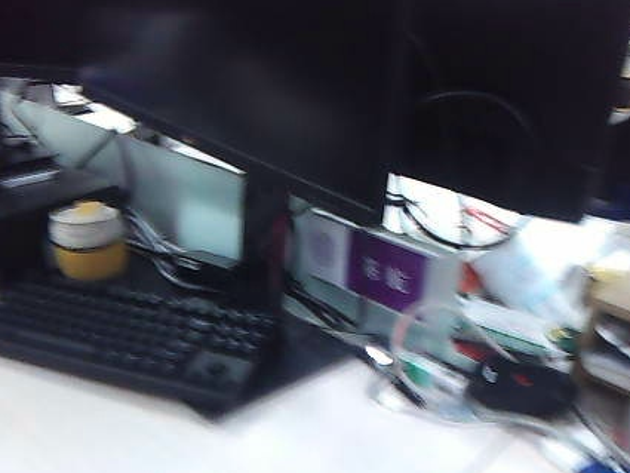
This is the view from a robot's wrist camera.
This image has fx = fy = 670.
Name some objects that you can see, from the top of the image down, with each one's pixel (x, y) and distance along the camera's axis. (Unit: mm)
yellow jar: [88, 239]; 835 mm
black computer mouse: [498, 383]; 714 mm

